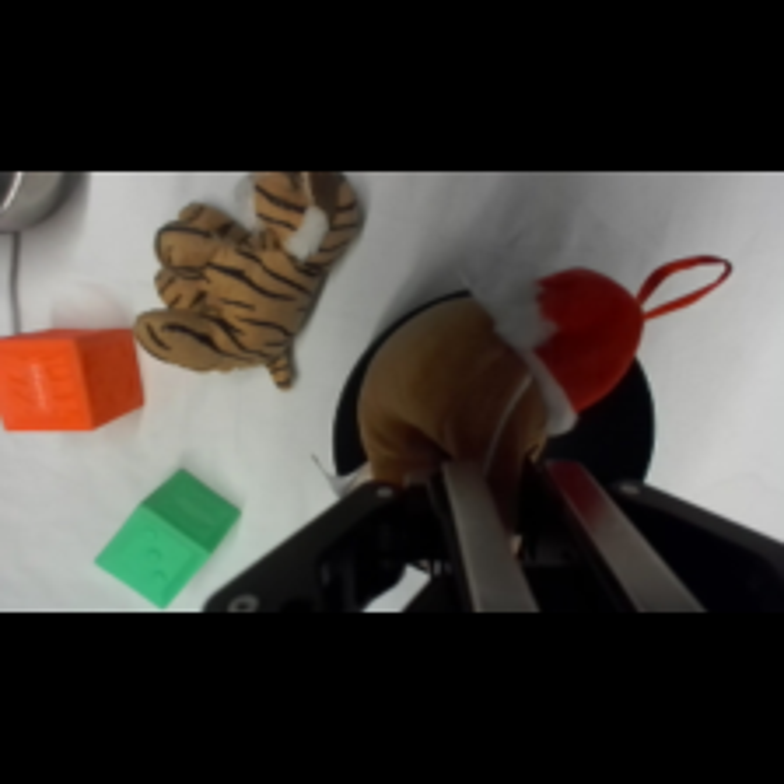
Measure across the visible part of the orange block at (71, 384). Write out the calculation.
Real size ≈ 5.7 cm
Edge pixels: (71, 330), (71, 428)
Size in the image = 428 - 330 = 98 px
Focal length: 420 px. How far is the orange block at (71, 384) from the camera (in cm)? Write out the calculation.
Distance = focal length * real size / size in the image = 420 * 5.7 / 98 = 24.4 cm
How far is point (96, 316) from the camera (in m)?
0.283
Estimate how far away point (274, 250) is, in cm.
22.2
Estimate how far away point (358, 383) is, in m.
0.229
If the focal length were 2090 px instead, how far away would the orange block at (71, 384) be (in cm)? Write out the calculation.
Distance = focal length * real size / size in the image = 2090 * 5.7 / 98 = 121.6 cm
